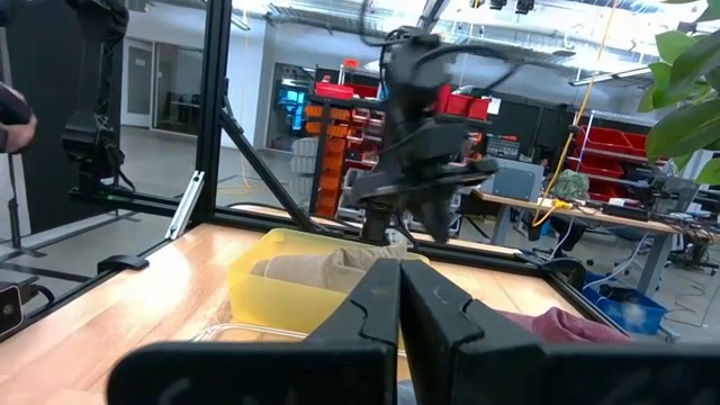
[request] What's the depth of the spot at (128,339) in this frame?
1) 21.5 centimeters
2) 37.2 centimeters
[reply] 2
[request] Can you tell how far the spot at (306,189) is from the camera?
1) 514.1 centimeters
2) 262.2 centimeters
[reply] 2
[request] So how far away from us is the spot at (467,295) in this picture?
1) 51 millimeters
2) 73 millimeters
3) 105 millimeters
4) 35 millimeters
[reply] 2
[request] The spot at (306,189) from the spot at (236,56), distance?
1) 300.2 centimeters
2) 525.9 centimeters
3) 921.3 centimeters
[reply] 1
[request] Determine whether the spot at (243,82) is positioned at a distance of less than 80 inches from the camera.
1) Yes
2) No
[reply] 2
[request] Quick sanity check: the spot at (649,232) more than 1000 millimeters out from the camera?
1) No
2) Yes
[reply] 2
